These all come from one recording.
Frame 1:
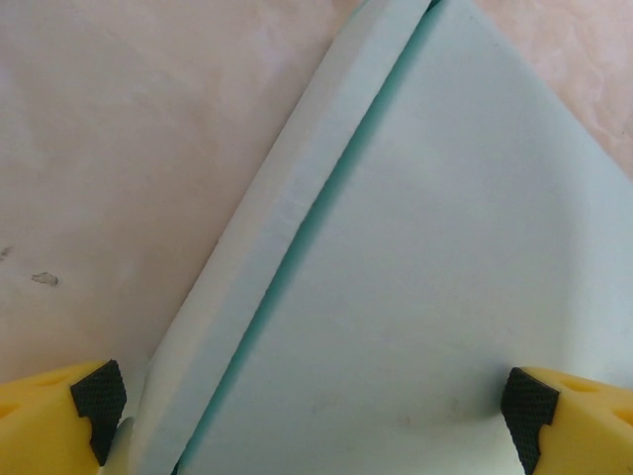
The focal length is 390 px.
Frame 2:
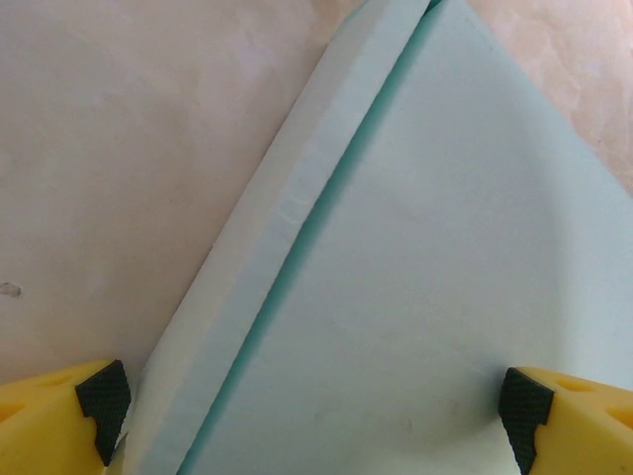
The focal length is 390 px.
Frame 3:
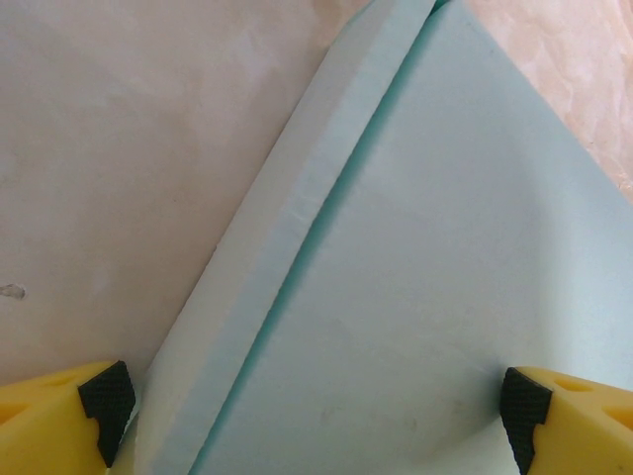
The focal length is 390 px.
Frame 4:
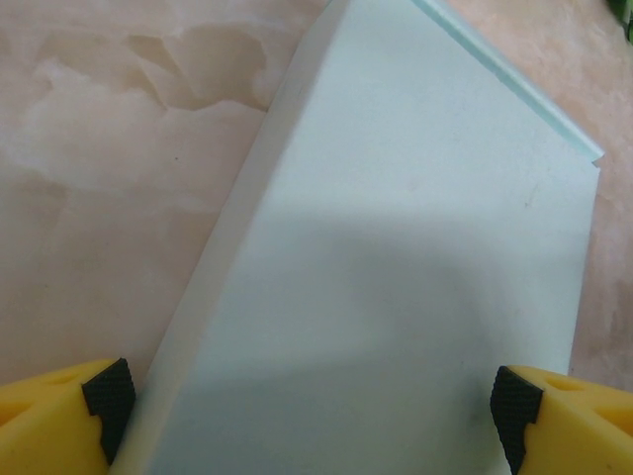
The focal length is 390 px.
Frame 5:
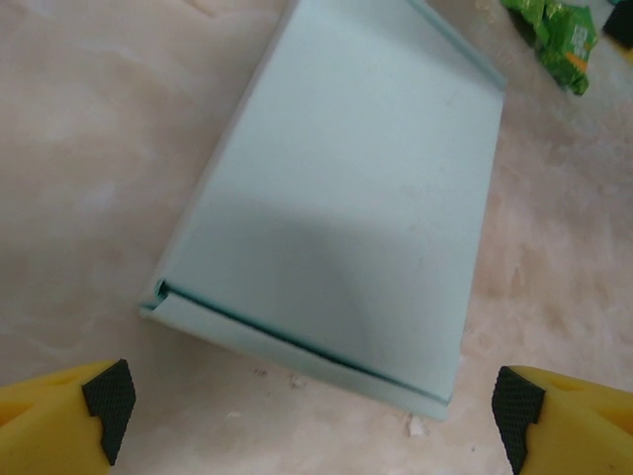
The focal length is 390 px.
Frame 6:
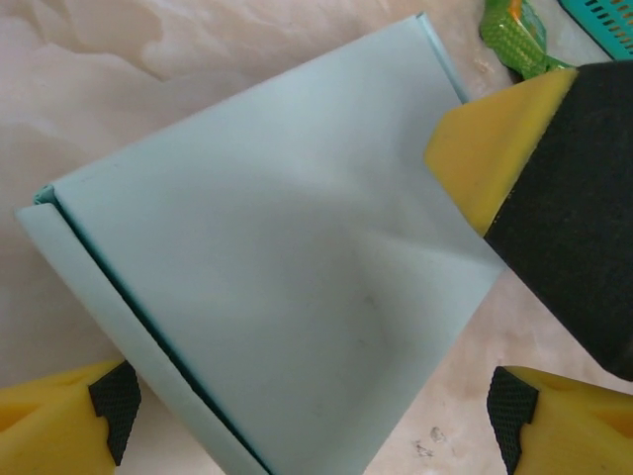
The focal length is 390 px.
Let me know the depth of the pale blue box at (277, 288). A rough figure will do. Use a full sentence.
Measured from the camera, the pale blue box at (277, 288) is 10 cm away.
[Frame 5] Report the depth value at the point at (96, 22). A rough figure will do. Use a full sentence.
The point at (96, 22) lies at roughly 13 cm from the camera.
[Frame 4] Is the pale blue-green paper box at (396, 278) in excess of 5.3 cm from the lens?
Yes
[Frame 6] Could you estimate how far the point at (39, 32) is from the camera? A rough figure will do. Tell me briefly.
The depth of the point at (39, 32) is 12 cm.
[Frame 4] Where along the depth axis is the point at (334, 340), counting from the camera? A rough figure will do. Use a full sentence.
The camera sees the point at (334, 340) at a depth of 8 cm.
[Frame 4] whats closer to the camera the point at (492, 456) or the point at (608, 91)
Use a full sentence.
Comparing the point at (492, 456) and the point at (608, 91), the smaller distance from the camera belongs to the point at (492, 456).
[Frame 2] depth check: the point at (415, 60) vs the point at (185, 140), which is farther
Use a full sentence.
Comparing how far the point at (415, 60) and the point at (185, 140) are from the camera, the farther is the point at (185, 140).
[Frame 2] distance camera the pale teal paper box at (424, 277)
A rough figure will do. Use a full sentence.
By my estimate, the pale teal paper box at (424, 277) is 8 cm from the camera.
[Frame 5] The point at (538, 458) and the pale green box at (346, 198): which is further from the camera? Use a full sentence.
Between the point at (538, 458) and the pale green box at (346, 198), the greater distance from the camera belongs to the pale green box at (346, 198).
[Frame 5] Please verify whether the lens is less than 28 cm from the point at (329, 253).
Yes
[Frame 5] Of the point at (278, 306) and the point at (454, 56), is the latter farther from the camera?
Yes
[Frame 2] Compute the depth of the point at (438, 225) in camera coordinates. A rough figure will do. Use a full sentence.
The point at (438, 225) appears at a camera distance of 8 cm.
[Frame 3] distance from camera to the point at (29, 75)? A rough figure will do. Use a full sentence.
The photo places the point at (29, 75) at a depth of 8 cm.
